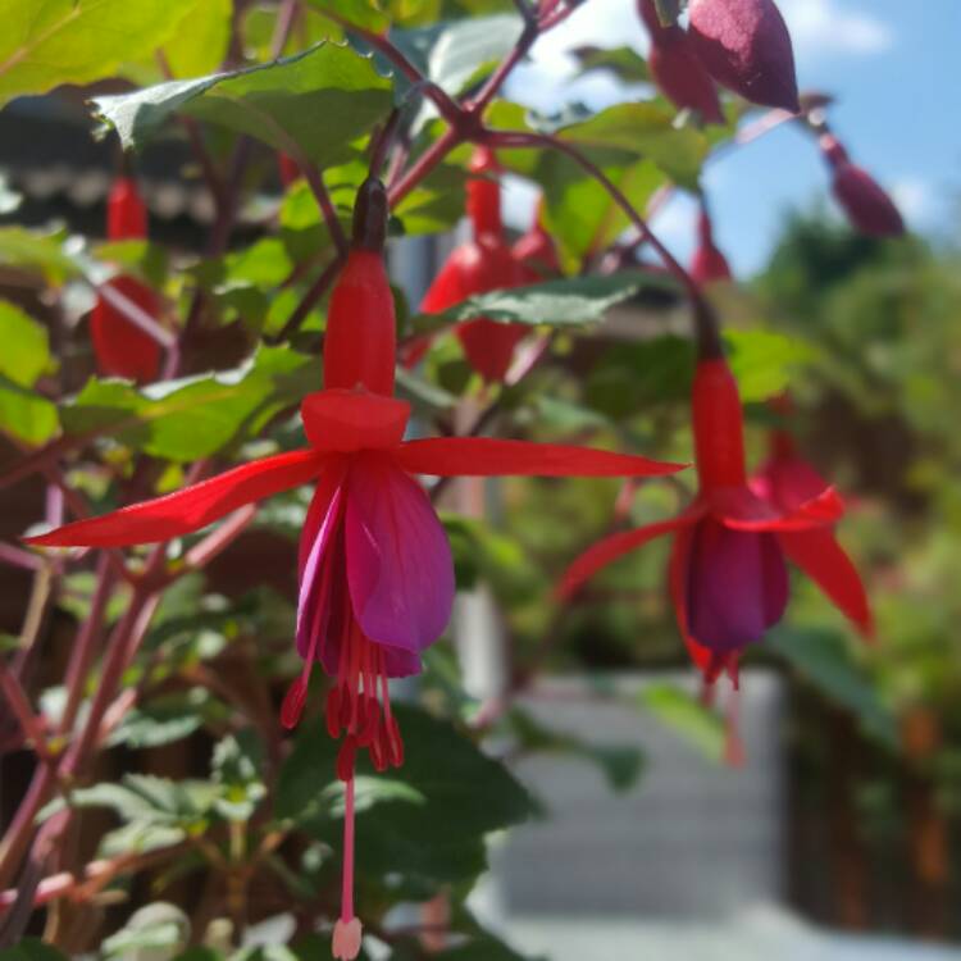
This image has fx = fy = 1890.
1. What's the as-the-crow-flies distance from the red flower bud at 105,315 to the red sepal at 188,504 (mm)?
110 mm.
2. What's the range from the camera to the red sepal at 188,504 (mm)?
213 mm.
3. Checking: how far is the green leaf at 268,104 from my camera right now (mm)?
244 mm.
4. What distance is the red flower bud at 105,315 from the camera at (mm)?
315 mm.
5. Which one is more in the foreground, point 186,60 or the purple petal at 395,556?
The purple petal at 395,556.
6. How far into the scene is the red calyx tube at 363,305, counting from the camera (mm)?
228 mm.
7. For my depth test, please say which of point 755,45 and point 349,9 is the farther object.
Point 349,9.
